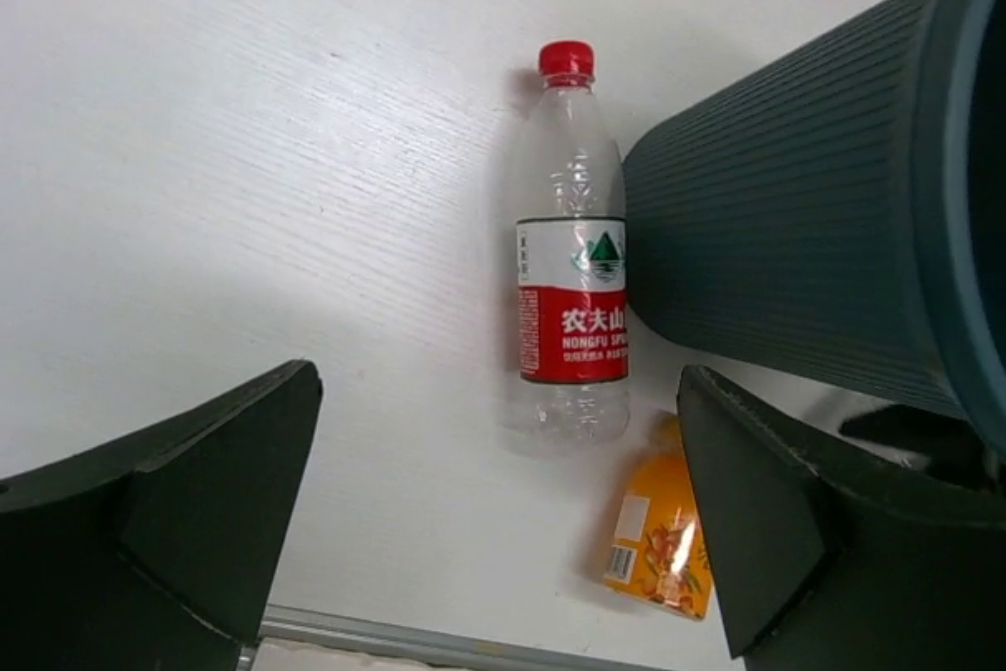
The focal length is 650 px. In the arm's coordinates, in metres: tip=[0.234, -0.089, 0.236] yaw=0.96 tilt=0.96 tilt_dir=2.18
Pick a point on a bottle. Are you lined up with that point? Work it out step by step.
Bottle: pixel (569, 173)
Spot straight below the gripper: (330, 331)
Gap right in the picture ≈ 0.118 m
Gap up in the picture ≈ 0.086 m
Picture right, in the arm's axes = (cos(yaw), sin(yaw)) = (cos(0.96), sin(0.96)) = (0.574, 0.819)
Picture up, in the arm's axes = (-sin(yaw), cos(yaw)) = (-0.819, 0.574)
Move = gap right × picture right + gap up × picture up = 0.118 × (0.574, 0.819) + 0.086 × (-0.819, 0.574) = (-0.003, 0.146) m
Target = tip + move = (0.234, -0.089) + (-0.003, 0.146) = (0.231, 0.057) m
Length of the move = √((-0.003)² + 0.146²) = 0.146 m
Lined up (within 0.02 m)? 0.146 ≥ 0.02, so no
